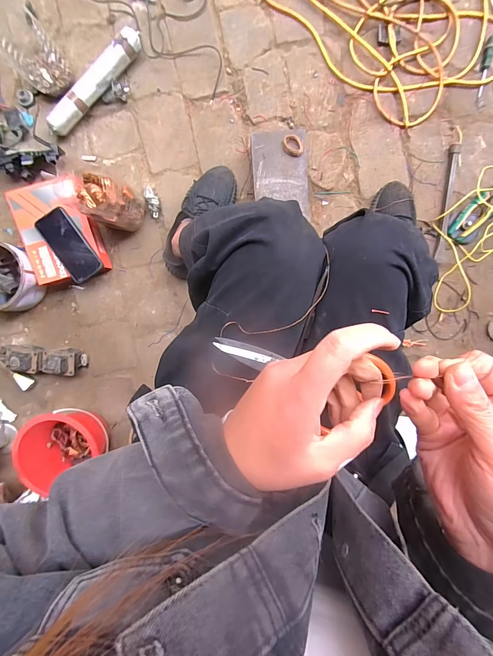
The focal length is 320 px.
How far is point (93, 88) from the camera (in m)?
0.683
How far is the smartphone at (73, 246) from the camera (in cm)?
70.4
